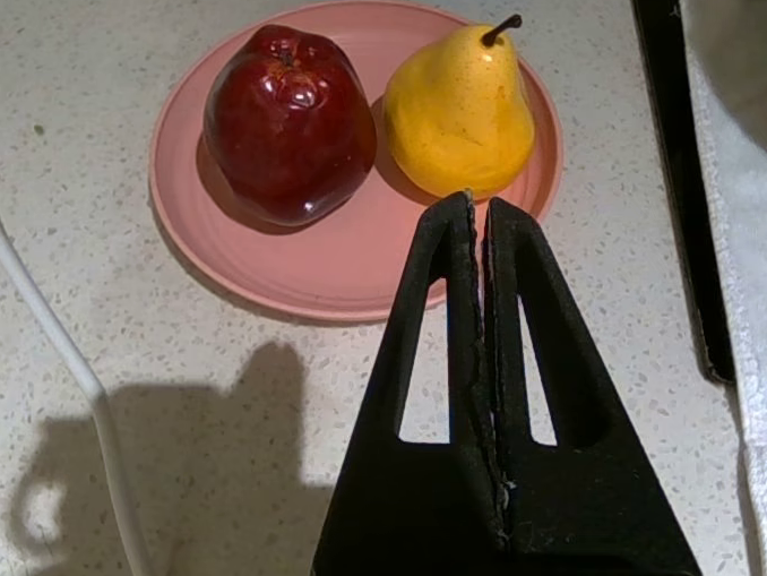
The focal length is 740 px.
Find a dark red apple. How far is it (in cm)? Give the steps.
Position in the image: (287, 108)
Edge pixels: (241, 48), (341, 203)
Apparent size = √((341 - 241)² + (203 - 48)²) = 184 px
True size ≈ 7.3 cm
Distance from the camera = focal length · true size / apparent size = 740 · 7.3 / 184 = 29.4 cm
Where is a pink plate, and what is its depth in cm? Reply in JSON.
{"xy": [318, 272], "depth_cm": 32.3}
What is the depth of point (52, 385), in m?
0.297
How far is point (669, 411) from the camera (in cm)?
30.1
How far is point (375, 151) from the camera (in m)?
0.319
